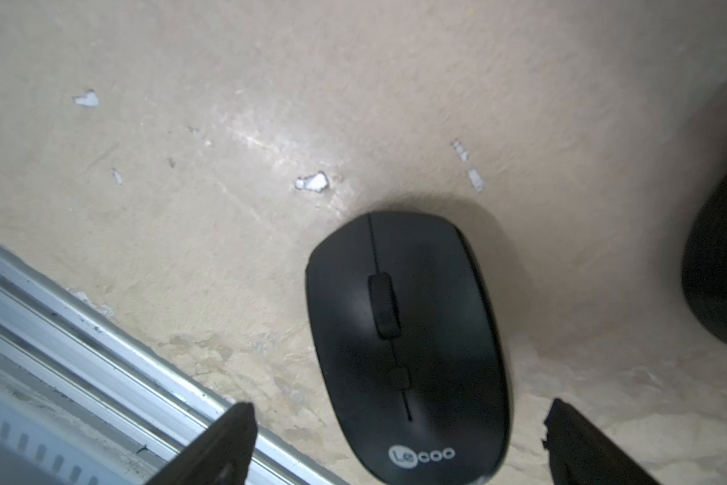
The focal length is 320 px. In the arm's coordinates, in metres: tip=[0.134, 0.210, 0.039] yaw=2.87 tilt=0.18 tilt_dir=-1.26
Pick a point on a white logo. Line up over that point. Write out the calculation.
White logo: at (404, 456)
Where the gripper would land: (402, 428)
Offset right in the image ≈ 0.001 m
Offset up in the image ≈ -0.010 m
Image right, in the arm's axes = (cos(yaw), sin(yaw)) = (cos(2.87), sin(2.87)) = (-0.963, 0.268)
Image up, in the arm's axes = (-sin(yaw), cos(yaw)) = (-0.268, -0.963)
Move = offset right × image right + offset up × image up = 0.001 × (-0.963, 0.268) + (-0.010) × (-0.268, -0.963) = (0.002, 0.010) m
Goal = tip + move = (0.134, 0.210) + (0.002, 0.010) = (0.136, 0.220) m
Length of the move = √(0.002² + 0.010²) = 0.010 m
Lined up already (within 0.02 m)? 0.010 < 0.02, so yes
